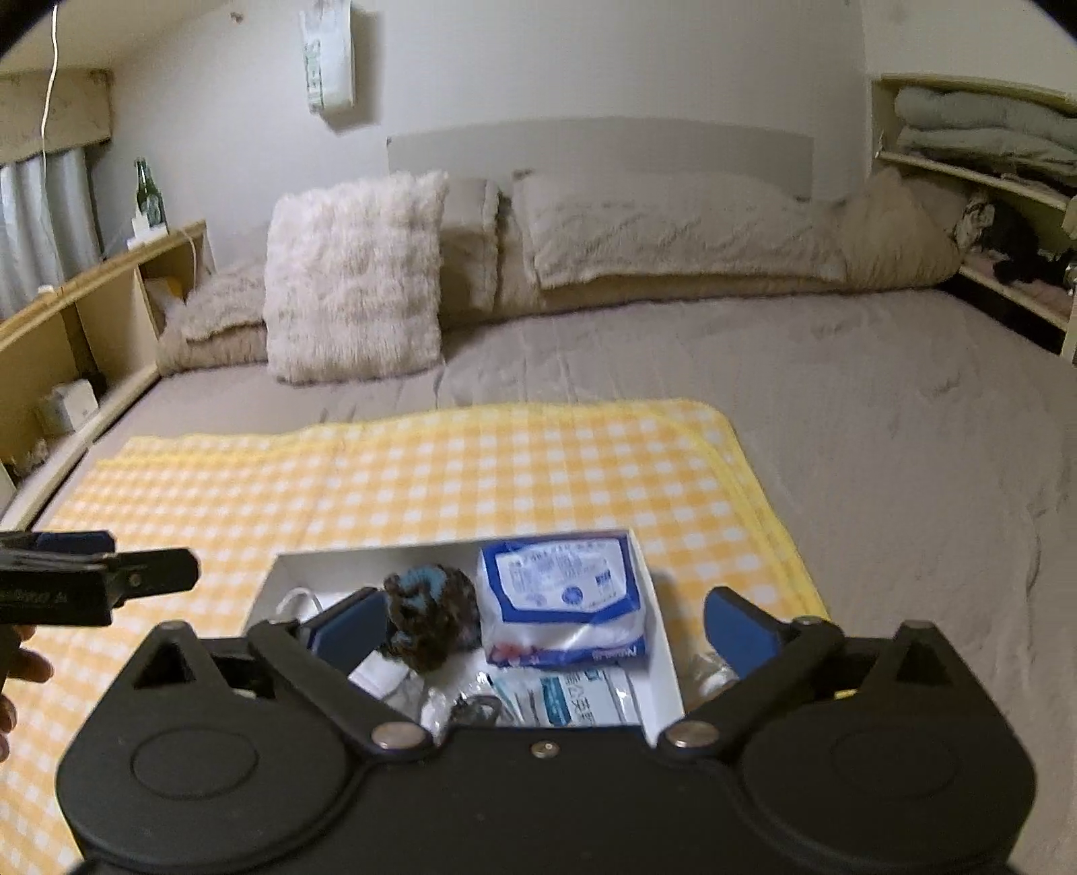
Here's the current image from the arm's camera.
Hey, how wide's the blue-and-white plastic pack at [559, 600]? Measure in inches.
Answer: 4.5
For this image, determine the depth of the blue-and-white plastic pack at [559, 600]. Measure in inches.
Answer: 13.5
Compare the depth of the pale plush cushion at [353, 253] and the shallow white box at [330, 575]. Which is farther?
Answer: pale plush cushion
